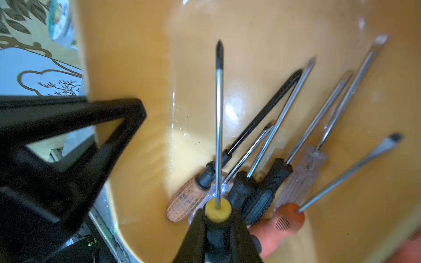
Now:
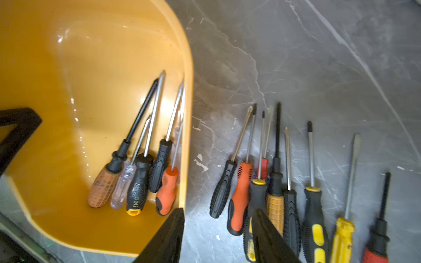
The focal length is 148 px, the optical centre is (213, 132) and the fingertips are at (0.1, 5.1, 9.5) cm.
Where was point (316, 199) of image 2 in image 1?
out of view
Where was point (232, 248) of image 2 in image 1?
out of view
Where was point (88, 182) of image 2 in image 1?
[168, 189]
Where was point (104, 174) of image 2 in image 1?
[193, 189]
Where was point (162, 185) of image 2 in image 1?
[270, 225]
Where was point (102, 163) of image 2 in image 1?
[189, 172]
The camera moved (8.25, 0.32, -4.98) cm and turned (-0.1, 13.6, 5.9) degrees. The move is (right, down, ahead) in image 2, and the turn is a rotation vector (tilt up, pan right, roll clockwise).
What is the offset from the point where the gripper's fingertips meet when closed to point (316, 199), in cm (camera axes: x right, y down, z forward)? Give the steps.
Match in image 1: out of view, so can't triangulate
Depth by eye ≈ 16.8 cm
Right of the camera ≈ 11.6 cm
Down from the camera ≈ 7.2 cm
Offset = (right, down, depth) − fingertips = (11.6, 7.2, 16.8) − (0.1, 5.1, 9.5) = (11.5, 2.1, 7.3) cm
Between the fingers? no
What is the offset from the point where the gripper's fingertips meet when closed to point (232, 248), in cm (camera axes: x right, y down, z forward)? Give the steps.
Match in image 1: out of view, so can't triangulate
Depth by eye ≈ 20.5 cm
Right of the camera ≈ 2.6 cm
Down from the camera ≈ 15.1 cm
Offset = (right, down, depth) − fingertips = (2.6, 15.1, 20.5) − (0.1, 5.1, 9.5) = (2.5, 10.0, 11.0) cm
Between the fingers? no
